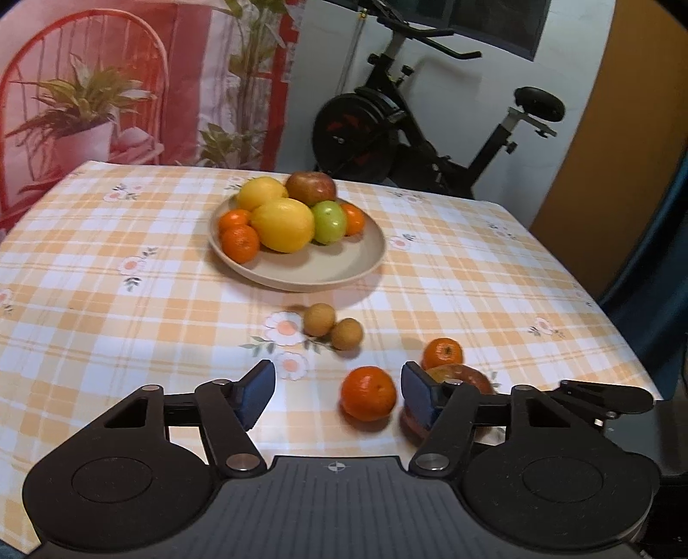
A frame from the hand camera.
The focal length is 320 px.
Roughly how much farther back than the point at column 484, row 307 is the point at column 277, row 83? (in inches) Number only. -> 20.4
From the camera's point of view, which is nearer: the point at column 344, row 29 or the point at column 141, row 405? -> point at column 141, row 405
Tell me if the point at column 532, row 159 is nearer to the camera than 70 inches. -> Yes
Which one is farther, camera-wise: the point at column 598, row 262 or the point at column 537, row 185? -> point at column 537, row 185
